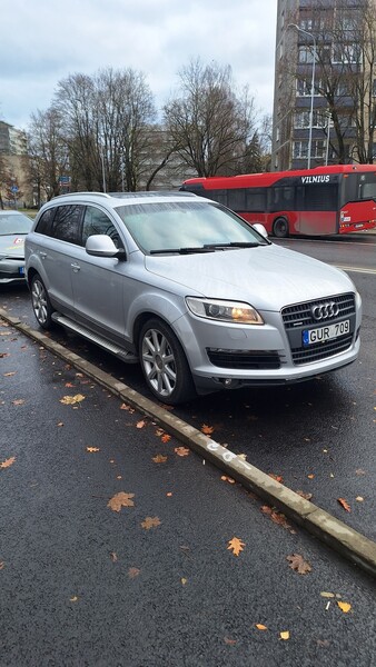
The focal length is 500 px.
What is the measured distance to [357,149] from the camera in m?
33.9

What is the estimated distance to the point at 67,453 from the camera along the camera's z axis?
3.63 m

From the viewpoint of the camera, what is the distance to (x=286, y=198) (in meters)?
22.5

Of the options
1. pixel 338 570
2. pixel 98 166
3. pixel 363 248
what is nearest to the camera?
pixel 338 570

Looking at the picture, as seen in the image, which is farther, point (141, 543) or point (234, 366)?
point (234, 366)

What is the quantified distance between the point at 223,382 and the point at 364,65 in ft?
111

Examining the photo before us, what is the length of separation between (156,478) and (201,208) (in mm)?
3258

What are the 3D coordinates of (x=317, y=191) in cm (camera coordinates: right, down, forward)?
(540, -591, 2089)

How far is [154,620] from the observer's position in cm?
215

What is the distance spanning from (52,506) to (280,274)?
8.04 ft

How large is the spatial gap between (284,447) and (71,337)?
3852 millimetres

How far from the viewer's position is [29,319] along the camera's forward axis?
7.87 m

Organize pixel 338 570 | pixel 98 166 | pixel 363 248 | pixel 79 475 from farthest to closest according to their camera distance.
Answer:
pixel 98 166 → pixel 363 248 → pixel 79 475 → pixel 338 570

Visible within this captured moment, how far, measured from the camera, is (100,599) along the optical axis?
2.27 meters

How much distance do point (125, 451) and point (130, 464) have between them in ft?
0.60

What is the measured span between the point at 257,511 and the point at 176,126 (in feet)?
166

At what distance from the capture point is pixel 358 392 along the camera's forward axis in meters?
4.57

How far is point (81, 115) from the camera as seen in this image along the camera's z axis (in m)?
57.2

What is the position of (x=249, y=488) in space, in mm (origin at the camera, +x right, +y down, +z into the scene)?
(377, 948, 3062)

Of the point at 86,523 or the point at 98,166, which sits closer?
the point at 86,523

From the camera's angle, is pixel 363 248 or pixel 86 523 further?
pixel 363 248

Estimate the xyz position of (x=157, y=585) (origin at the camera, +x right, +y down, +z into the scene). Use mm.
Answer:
(-143, 1178, 2344)

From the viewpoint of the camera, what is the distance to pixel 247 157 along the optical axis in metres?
53.3
